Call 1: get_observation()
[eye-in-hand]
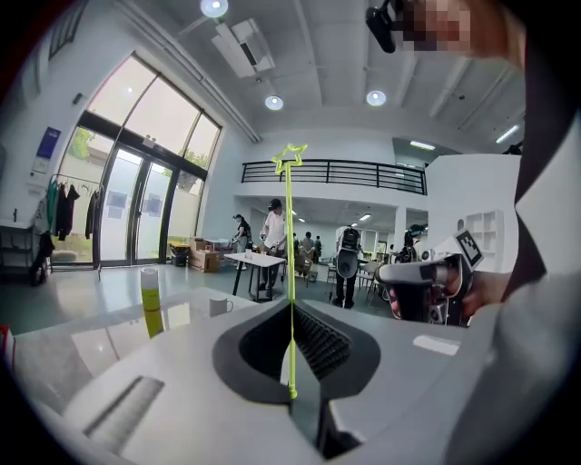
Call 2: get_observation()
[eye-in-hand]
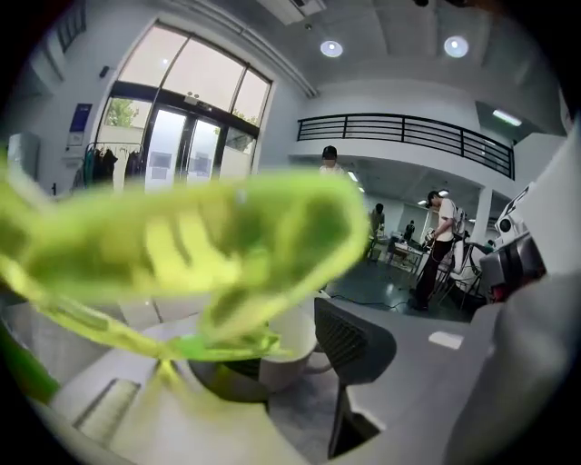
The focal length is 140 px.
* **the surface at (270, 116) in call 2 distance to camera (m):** 3.01
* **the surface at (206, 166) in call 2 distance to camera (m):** 2.57
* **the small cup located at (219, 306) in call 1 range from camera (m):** 0.50
